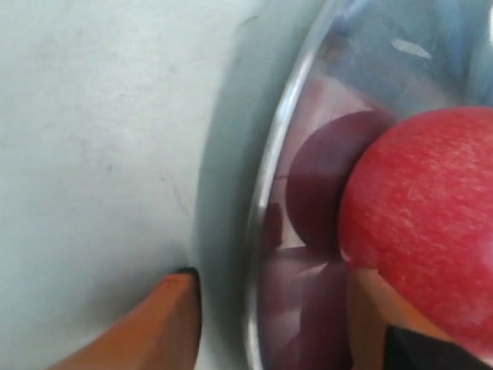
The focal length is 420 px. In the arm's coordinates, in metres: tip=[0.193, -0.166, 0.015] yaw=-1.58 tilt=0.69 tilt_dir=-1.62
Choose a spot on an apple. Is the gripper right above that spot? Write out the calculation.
Apple: pixel (445, 223)
Going straight down, the gripper lands at: (252, 279)
Gap right in the image ≈ 0.039 m
Gap up in the image ≈ 0.021 m
Image right, in the arm's axes = (cos(yaw), sin(yaw)) = (cos(-1.58), sin(-1.58)) = (-0.009, -1.000)
Image up, in the arm's axes = (-sin(yaw), cos(yaw)) = (1.000, -0.009)
Move = gap right × image right + gap up × image up = 0.039 × (-0.009, -1.000) + 0.021 × (1.000, -0.009) = (0.021, -0.039) m
Target = tip + move = (0.193, -0.166) + (0.021, -0.039) = (0.214, -0.205) m
Distance to move = √(0.021² + (-0.039)²) = 0.044 m
Lined up (within 0.02 m)? 0.044 ≥ 0.02, so no
